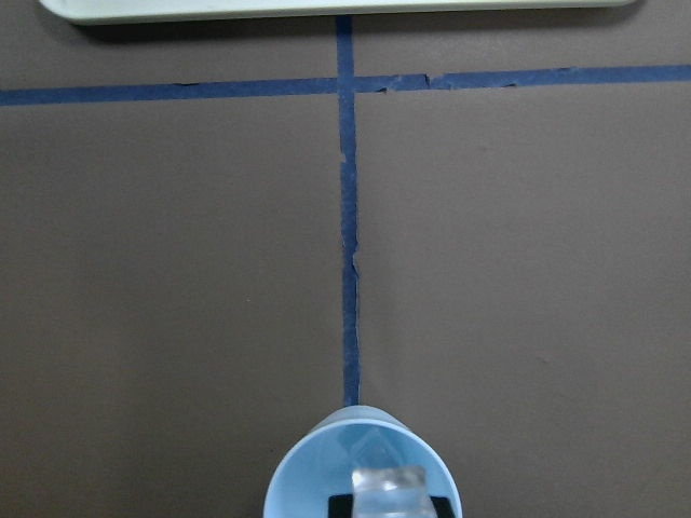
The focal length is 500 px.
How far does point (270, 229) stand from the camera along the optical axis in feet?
0.952

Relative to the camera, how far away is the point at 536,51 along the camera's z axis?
0.971ft

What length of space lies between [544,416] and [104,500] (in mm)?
250

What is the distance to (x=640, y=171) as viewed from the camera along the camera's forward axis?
0.943 ft

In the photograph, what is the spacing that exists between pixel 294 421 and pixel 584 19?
0.953ft

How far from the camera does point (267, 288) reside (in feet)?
0.942

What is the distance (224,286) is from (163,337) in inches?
1.77

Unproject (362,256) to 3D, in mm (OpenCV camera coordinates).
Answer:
(9, -1, 287)

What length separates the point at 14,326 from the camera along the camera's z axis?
0.289m

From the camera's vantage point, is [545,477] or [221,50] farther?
[221,50]

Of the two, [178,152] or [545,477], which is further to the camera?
[178,152]

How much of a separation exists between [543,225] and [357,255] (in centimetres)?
10.8

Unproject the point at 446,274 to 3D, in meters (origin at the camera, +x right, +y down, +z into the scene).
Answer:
(0.057, 0.010, 0.285)

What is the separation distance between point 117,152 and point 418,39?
0.630 ft

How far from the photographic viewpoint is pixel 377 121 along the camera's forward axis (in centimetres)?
29.5

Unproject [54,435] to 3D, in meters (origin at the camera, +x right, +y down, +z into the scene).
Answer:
(-0.166, 0.101, 0.282)

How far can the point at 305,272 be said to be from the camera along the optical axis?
28.7 centimetres

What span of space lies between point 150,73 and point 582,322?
291 mm

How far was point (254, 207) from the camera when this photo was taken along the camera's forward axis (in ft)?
0.957

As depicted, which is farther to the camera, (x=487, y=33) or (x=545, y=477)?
(x=487, y=33)

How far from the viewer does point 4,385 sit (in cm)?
28.6
